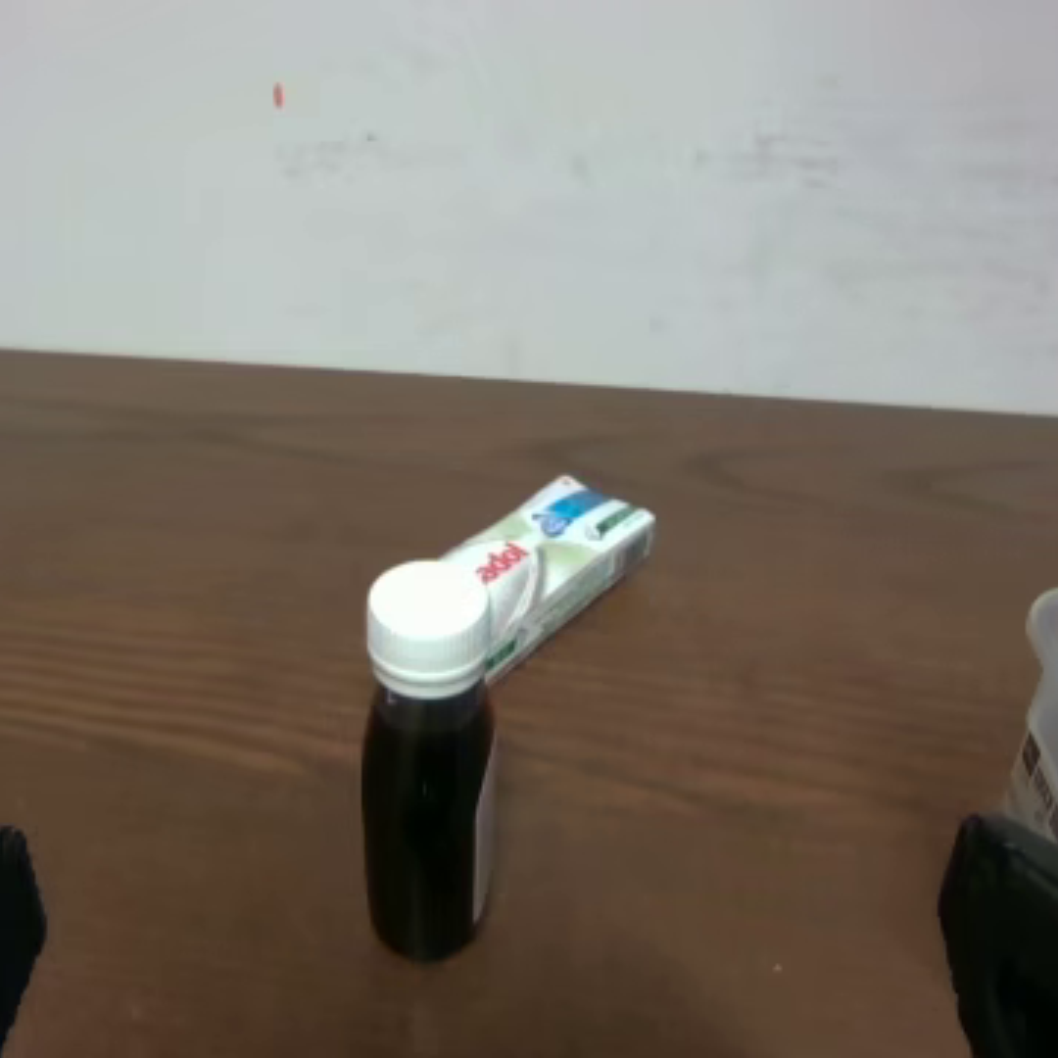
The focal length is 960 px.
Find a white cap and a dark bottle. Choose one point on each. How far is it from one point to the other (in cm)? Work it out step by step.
White cap: pixel (424, 598), depth ≈ 23.1 cm
Dark bottle: pixel (433, 715), depth ≈ 23.4 cm
Difference across the image ≈ 2.9 cm
Depth difference = 23.4 - 23.1 = 0.3 cm
Total distance = √(difference across the image² + depth difference²) = √(2.9² + 0.3²) = 2.9 cm
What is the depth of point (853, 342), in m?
0.579
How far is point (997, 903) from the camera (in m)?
0.086
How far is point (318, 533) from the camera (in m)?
0.461
